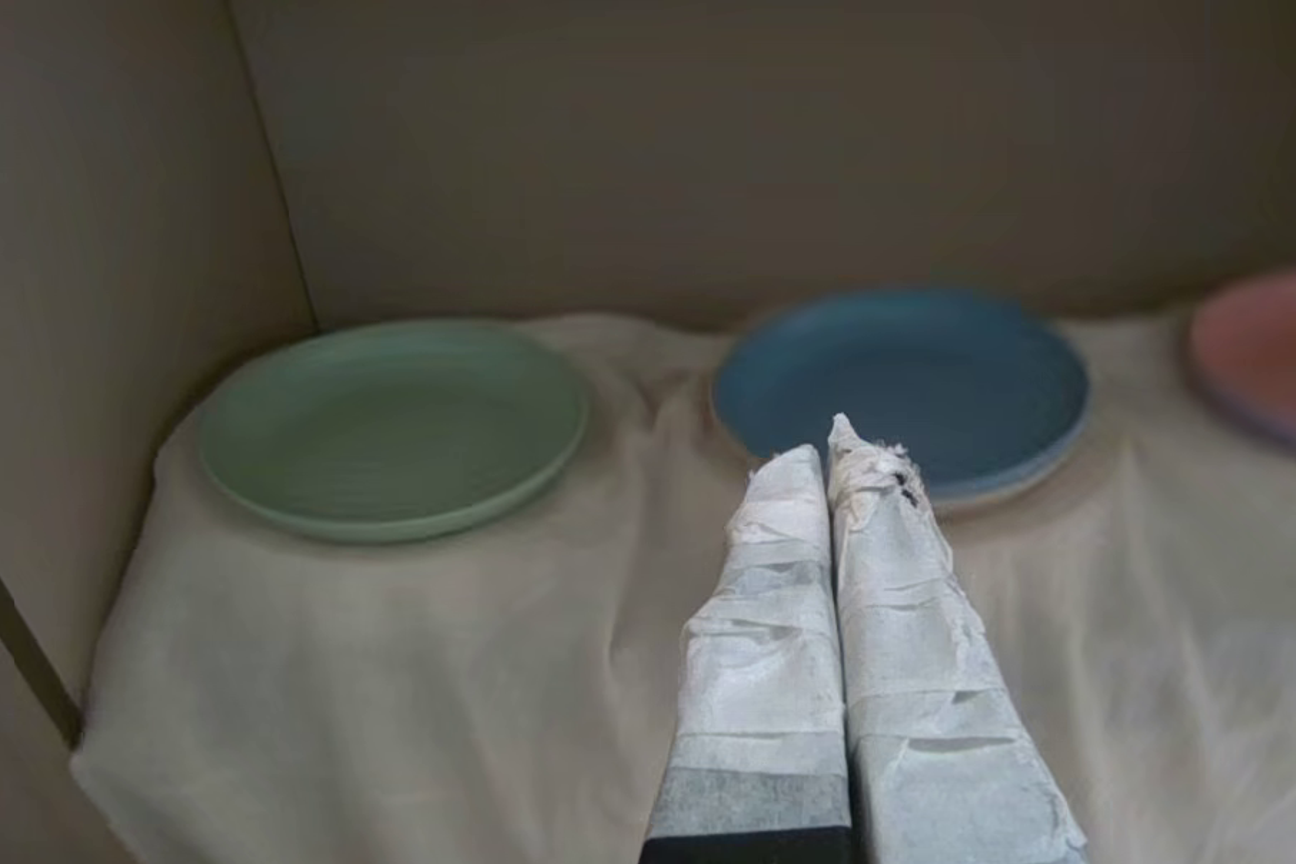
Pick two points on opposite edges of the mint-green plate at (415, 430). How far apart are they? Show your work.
Real span: about 19.4 cm
Edge pixels: (201, 460), (589, 407)
Apparent span = sqrt((589 - 201)^2 + (460 - 407)^2) = 392 px
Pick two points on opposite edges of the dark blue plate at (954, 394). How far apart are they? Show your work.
Real span: about 19.2 cm
Edge pixels: (737, 344), (1080, 424)
Apparent span = sqrt((1080 - 737)^2 + (424 - 344)^2) = 352 px
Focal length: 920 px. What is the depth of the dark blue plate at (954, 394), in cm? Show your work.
Distance = focal length * real span / apparent span = 920 * 19.2 / 352 = 50.2 cm
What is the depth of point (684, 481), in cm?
47.2
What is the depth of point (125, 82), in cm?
46.4
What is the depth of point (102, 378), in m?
0.44
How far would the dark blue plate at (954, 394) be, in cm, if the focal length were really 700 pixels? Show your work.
Distance = focal length * real span / apparent span = 700 * 19.2 / 352 = 38.2 cm
